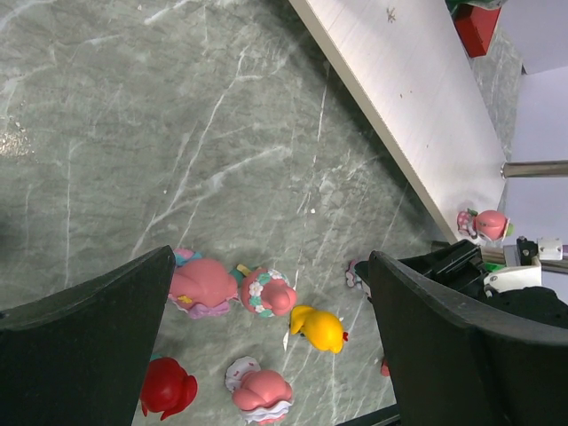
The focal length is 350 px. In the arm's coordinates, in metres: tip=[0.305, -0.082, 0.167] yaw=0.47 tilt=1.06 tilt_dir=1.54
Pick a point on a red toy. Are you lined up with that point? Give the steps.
Red toy: pixel (169, 390)
Going straight down, the gripper lands at: (144, 234)
Gap right in the picture ≈ 0.002 m
Gap up in the picture ≈ -0.104 m
Picture right, in the arm's axes = (cos(yaw), sin(yaw)) = (cos(0.47), sin(0.47)) = (0.892, 0.453)
Picture up, in the arm's axes = (-sin(yaw), cos(yaw)) = (-0.453, 0.892)
Move = gap right * picture right + gap up * picture up = 0.002 * (0.892, 0.453) + (-0.104) * (-0.453, 0.892) = (0.049, -0.092) m
New position = tip + move = (0.305, -0.082) + (0.049, -0.092) = (0.354, -0.174) m
Distance to move = sqrt(0.049^2 + (-0.092)^2) = 0.104 m
Lined up (within 0.02 m)? 0.104 >= 0.02, so no
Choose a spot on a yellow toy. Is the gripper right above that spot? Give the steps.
Yellow toy: pixel (320, 326)
Going straight down, the gripper lands at: (144, 234)
Gap right in the picture ≈ 0.156 m
Gap up in the picture ≈ -0.092 m
Picture right, in the arm's axes = (cos(yaw), sin(yaw)) = (cos(0.47), sin(0.47)) = (0.892, 0.453)
Picture up, in the arm's axes = (-sin(yaw), cos(yaw)) = (-0.453, 0.892)
Move = gap right * picture right + gap up * picture up = 0.156 * (0.892, 0.453) + (-0.092) * (-0.453, 0.892) = (0.181, -0.011) m
New position = tip + move = (0.305, -0.082) + (0.181, -0.011) = (0.486, -0.093) m
Distance to move = sqrt(0.181^2 + (-0.011)^2) = 0.181 m
Lined up (within 0.02 m)? 0.181 >= 0.02, so no
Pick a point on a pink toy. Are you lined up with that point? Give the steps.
Pink toy: pixel (261, 392)
Going straight down, the gripper lands at: (144, 234)
Gap right in the picture ≈ 0.081 m
Gap up in the picture ≈ -0.132 m
Picture right, in the arm's axes = (cos(yaw), sin(yaw)) = (cos(0.47), sin(0.47)) = (0.892, 0.453)
Picture up, in the arm's axes = (-sin(yaw), cos(yaw)) = (-0.453, 0.892)
Move = gap right * picture right + gap up * picture up = 0.081 * (0.892, 0.453) + (-0.132) * (-0.453, 0.892) = (0.132, -0.081) m
New position = tip + move = (0.305, -0.082) + (0.132, -0.081) = (0.437, -0.163) m
Distance to move = sqrt(0.132^2 + (-0.081)^2) = 0.155 m
Lined up (within 0.02 m)? 0.155 >= 0.02, so no
